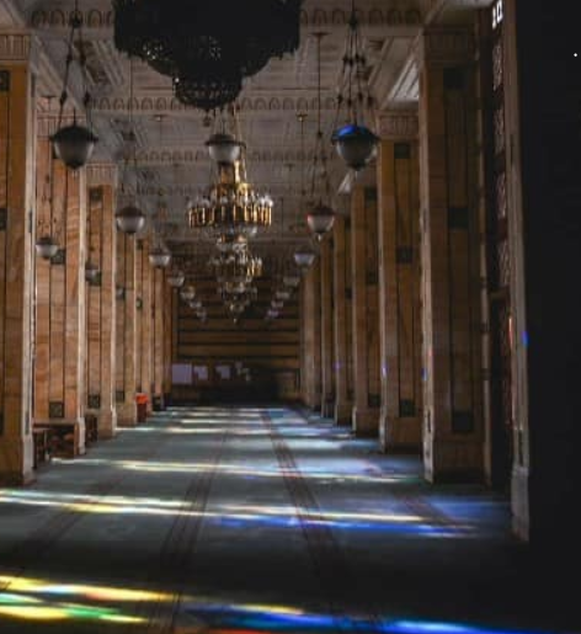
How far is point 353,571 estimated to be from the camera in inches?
262

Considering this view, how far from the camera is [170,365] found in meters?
40.8

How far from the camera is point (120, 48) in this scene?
609cm

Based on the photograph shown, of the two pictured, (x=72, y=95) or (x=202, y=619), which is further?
(x=72, y=95)

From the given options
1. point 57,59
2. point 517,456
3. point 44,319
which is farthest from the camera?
point 44,319

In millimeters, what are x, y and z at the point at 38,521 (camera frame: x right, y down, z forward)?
(-2292, 1860, 8803)

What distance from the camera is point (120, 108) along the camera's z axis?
639 inches

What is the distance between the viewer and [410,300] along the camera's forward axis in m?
16.1

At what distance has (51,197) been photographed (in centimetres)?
1672

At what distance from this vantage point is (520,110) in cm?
777

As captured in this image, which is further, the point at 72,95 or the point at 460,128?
the point at 72,95

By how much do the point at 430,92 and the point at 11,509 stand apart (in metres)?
7.10

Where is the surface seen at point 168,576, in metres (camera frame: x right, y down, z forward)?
(-0.81, 1.72, 6.46)

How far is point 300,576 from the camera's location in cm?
649

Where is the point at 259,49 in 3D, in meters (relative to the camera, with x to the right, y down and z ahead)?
(-0.19, -1.62, 5.81)

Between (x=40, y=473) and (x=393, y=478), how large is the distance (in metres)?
4.71

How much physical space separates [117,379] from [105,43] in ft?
41.6

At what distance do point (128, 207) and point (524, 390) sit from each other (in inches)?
329

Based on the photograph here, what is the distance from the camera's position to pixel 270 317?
39166 millimetres

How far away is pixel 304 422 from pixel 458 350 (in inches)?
560

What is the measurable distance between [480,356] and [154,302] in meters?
22.2

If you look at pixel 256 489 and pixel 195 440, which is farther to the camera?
pixel 195 440

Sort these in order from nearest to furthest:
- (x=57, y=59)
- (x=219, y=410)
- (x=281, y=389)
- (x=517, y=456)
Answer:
(x=517, y=456) < (x=57, y=59) < (x=219, y=410) < (x=281, y=389)
